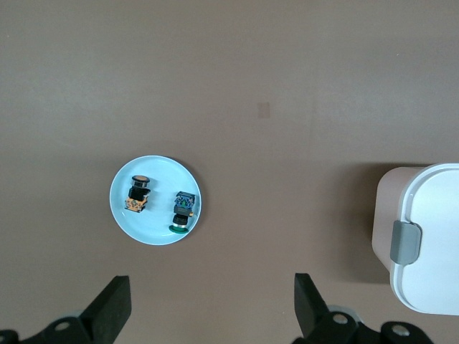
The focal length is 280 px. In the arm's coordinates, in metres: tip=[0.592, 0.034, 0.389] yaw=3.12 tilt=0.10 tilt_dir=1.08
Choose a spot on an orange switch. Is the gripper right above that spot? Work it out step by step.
Orange switch: at (138, 194)
Spot straight below the gripper: (235, 171)
Gap right in the picture ≈ -0.189 m
Gap up in the picture ≈ -0.040 m
Picture right, in the arm's axes = (cos(yaw), sin(yaw)) = (cos(3.12), sin(3.12)) = (-1.000, 0.022)
Picture up, in the arm's axes = (-sin(yaw), cos(yaw)) = (-0.022, -1.000)
Move = gap right × picture right + gap up × picture up = -0.189 × (-1.000, 0.022) + (-0.040) × (-0.022, -1.000) = (0.190, 0.036) m
Target = tip + move = (0.592, 0.034) + (0.190, 0.036) = (0.782, 0.070) m
Length of the move = √(0.190² + 0.036²) = 0.193 m
Lined up (within 0.02 m)? 0.193 ≥ 0.02, so no
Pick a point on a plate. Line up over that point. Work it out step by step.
Plate: at (155, 231)
Spot straight below the gripper: (235, 171)
Gap right in the picture ≈ -0.170 m
Gap up in the picture ≈ -0.127 m
Picture right, in the arm's axes = (cos(yaw), sin(yaw)) = (cos(3.12), sin(3.12)) = (-1.000, 0.022)
Picture up, in the arm's axes = (-sin(yaw), cos(yaw)) = (-0.022, -1.000)
Move = gap right × picture right + gap up × picture up = -0.170 × (-1.000, 0.022) + (-0.127) × (-0.022, -1.000) = (0.173, 0.123) m
Target = tip + move = (0.592, 0.034) + (0.173, 0.123) = (0.765, 0.157) m
Length of the move = √(0.173² + 0.123²) = 0.212 m
Lined up before the move (within 0.02 m)? 0.212 ≥ 0.02, so no
